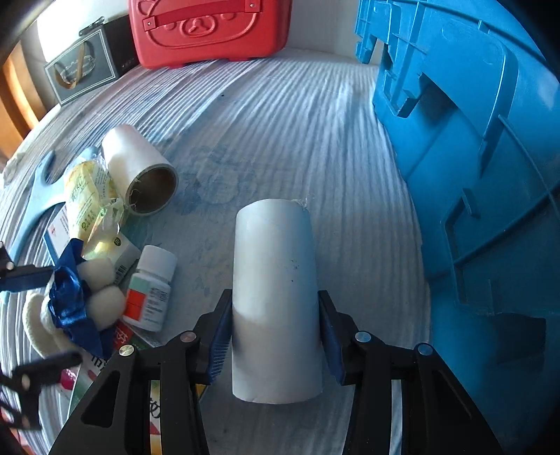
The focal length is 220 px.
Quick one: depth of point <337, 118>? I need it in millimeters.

About 222 mm

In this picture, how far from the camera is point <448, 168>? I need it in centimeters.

About 10.6 cm

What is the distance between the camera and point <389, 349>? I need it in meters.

About 0.067 m

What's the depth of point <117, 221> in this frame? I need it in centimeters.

About 11.1 cm

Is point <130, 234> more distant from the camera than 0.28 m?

No

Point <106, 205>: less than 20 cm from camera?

Yes

